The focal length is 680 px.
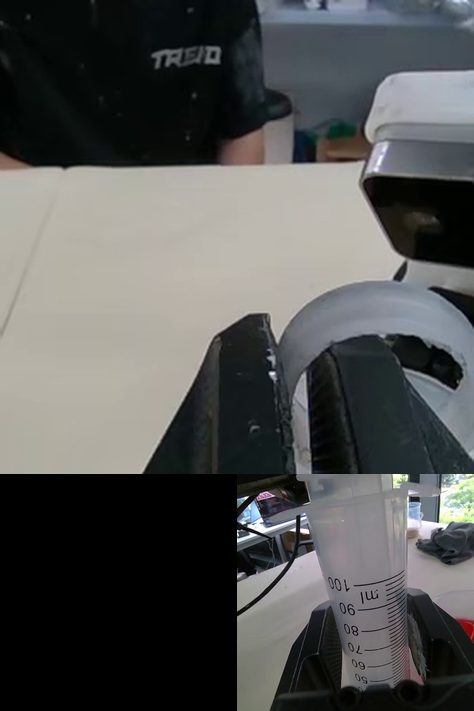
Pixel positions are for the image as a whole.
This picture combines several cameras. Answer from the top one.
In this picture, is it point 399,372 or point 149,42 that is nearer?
point 399,372

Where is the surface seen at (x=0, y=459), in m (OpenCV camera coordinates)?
(-0.129, 0.122, 0.356)

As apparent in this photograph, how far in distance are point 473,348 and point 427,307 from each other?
0.039 ft

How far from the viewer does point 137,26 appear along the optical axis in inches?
34.72

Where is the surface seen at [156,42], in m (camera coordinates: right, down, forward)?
(-0.106, -0.253, 0.893)

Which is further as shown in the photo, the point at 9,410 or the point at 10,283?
the point at 10,283

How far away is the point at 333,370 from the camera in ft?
0.26

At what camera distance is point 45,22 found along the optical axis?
85.9 centimetres

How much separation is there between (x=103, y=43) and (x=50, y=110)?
113mm

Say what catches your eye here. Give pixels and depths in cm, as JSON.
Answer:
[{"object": "black shirt", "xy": [84, 16], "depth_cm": 86.5}]

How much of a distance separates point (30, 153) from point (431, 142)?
845 mm

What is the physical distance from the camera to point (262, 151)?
3.386 ft

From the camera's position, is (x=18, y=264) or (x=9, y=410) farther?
(x=18, y=264)

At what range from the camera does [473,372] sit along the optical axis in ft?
0.34

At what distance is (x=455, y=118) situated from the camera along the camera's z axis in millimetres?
146

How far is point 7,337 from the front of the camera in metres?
0.45

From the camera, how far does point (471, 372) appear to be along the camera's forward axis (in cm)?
10.3
